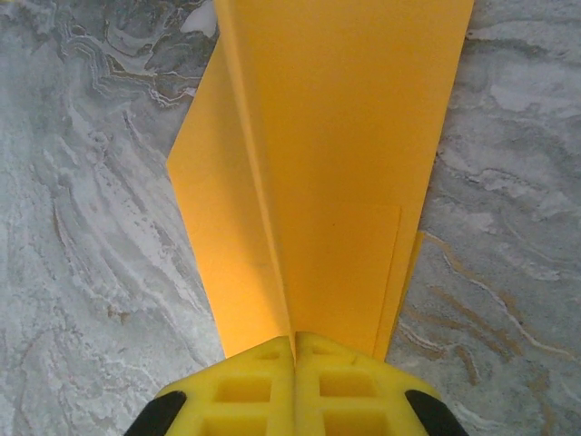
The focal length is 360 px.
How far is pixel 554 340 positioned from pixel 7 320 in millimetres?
202

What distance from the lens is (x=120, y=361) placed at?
124 mm

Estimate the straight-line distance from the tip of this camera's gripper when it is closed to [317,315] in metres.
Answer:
0.01

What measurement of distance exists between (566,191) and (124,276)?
0.462 ft

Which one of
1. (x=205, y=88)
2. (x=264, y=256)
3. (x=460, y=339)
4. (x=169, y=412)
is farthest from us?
(x=205, y=88)

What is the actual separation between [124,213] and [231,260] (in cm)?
5.9

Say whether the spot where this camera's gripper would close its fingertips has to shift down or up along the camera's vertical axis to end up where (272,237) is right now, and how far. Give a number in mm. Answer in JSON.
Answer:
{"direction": "up", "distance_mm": 30}

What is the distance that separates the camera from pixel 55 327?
143mm

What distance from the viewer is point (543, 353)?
0.08m

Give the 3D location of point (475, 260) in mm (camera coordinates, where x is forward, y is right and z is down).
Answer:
(86, 45, 10)

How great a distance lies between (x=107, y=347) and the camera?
0.13 meters

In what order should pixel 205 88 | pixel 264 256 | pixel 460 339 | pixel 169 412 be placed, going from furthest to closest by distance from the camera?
pixel 205 88
pixel 264 256
pixel 460 339
pixel 169 412

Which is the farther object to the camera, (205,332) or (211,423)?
(205,332)

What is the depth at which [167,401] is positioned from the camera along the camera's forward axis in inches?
2.39

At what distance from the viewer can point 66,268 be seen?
150mm

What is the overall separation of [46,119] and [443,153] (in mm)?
199

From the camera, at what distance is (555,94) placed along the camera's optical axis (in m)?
0.09

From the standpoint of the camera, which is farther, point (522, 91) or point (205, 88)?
point (205, 88)

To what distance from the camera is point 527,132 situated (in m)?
0.09

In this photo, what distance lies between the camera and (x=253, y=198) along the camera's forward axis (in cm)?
11.7

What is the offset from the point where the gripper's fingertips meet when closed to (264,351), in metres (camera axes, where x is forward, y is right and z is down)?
(-0.013, -0.007, -0.005)

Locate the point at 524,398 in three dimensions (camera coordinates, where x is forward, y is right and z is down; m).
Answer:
(0.075, 0.050, 0.039)

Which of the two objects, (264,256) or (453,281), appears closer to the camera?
(453,281)

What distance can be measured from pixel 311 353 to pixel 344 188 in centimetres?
4.6

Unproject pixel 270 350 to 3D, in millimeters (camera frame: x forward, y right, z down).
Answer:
(81, -5, 30)

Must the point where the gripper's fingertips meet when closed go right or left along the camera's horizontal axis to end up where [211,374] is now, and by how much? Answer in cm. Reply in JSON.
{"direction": "left", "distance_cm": 1.7}

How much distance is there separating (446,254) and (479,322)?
17 mm
